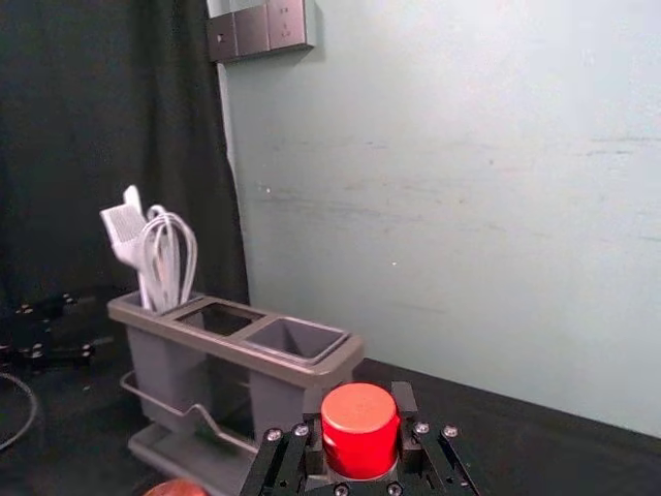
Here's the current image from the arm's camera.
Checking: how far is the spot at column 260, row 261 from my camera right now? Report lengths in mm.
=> 1041mm
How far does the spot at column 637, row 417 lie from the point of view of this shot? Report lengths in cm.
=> 68.2cm
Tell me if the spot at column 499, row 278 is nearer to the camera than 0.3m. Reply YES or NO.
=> NO
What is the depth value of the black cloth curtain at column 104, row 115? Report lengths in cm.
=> 81.3cm
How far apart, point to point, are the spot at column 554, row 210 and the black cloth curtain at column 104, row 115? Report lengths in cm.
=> 86.1cm
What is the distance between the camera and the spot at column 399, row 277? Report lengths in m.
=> 0.849m
